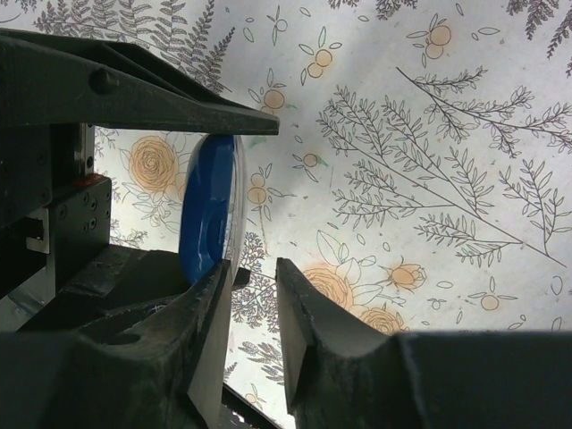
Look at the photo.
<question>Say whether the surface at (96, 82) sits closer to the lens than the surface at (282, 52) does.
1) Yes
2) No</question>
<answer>1) Yes</answer>
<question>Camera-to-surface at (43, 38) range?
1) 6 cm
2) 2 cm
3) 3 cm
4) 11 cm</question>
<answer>4) 11 cm</answer>
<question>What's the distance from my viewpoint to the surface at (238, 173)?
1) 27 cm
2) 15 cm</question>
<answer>2) 15 cm</answer>
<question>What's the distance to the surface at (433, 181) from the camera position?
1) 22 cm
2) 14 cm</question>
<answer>1) 22 cm</answer>
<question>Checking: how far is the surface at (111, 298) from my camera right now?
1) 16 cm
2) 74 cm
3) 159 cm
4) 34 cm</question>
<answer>1) 16 cm</answer>
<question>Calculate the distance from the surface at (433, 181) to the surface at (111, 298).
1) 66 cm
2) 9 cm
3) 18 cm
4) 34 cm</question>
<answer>3) 18 cm</answer>
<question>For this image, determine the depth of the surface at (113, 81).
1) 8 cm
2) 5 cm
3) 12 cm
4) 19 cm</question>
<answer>3) 12 cm</answer>
